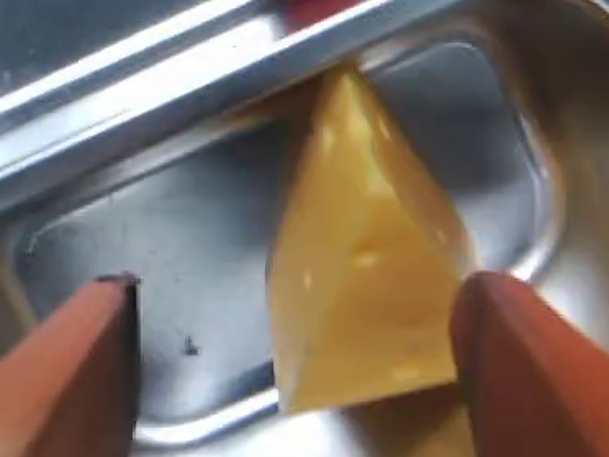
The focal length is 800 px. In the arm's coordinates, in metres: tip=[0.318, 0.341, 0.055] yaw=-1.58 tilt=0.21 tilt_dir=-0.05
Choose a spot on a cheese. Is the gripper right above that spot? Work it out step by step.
Cheese: at (362, 253)
Spot straight below the gripper: (306, 284)
Offset right in the image ~ 0.009 m
Offset up in the image ~ 0.007 m
Image right, in the arm's axes = (cos(yaw), sin(yaw)) = (cos(-1.58), sin(-1.58)) = (-0.009, -1.000)
Image up, in the arm's axes = (-sin(yaw), cos(yaw)) = (1.000, -0.009)
Move = offset right * image right + offset up * image up = 0.009 * (-0.009, -1.000) + 0.007 * (1.000, -0.009) = (0.007, -0.009) m
New position = tip + move = (0.318, 0.341) + (0.007, -0.009) = (0.325, 0.332) m
Distance to move = sqrt(0.007**2 + (-0.009)**2) = 0.011 m
Lined up (within 0.02 m)? 0.011 < 0.02, so yes
